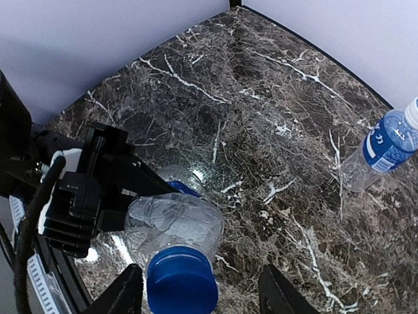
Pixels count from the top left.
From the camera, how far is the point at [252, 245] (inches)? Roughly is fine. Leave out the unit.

13

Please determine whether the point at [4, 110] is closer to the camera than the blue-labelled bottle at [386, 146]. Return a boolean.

true

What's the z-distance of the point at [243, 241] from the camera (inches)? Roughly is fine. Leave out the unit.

14

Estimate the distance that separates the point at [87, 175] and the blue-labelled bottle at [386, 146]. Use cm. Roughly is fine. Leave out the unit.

30

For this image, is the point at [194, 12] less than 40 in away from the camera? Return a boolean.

true

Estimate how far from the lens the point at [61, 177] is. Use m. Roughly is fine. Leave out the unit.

0.11

